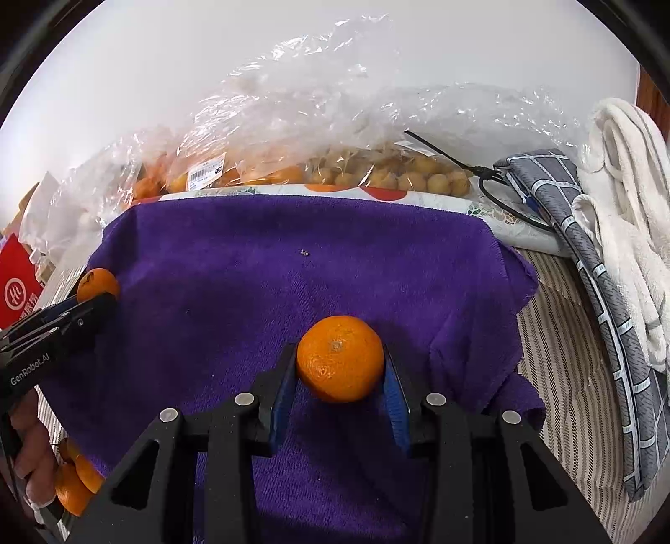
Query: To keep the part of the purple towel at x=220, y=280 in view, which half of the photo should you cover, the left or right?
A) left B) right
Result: B
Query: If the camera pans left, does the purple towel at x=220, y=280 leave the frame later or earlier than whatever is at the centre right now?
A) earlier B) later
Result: B
